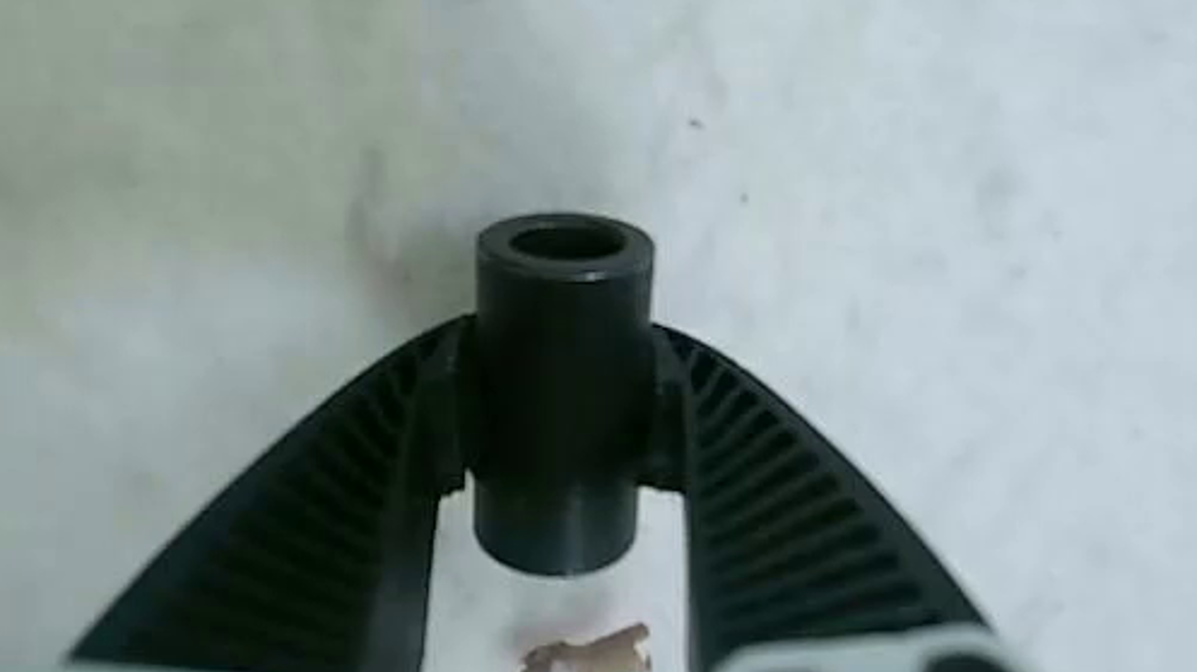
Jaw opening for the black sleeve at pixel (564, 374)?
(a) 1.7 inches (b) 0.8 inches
(b)
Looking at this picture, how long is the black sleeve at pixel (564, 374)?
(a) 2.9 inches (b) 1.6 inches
(b)
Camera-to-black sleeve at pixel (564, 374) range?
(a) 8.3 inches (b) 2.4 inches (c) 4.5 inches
(c)
